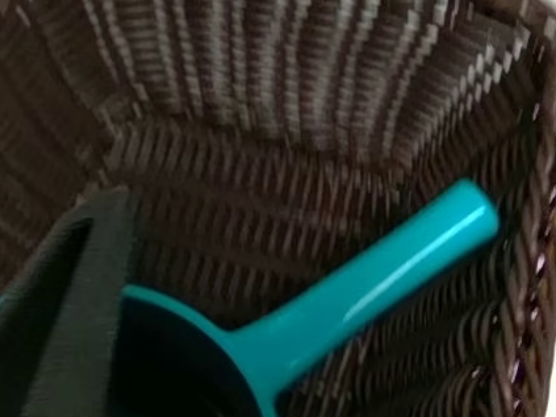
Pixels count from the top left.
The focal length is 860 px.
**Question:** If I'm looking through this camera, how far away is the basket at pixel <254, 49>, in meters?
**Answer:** Somewhere near 0.345 meters.

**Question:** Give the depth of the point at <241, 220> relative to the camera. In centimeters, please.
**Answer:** 36.1 centimeters from the camera.

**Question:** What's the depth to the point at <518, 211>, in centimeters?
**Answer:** The depth is 26.9 centimeters.

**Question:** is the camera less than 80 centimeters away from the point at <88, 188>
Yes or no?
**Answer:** yes

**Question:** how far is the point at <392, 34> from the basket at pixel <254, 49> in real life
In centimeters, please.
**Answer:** The distance is about 5.6 centimeters.

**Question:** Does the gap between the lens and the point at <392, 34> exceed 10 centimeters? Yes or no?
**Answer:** yes

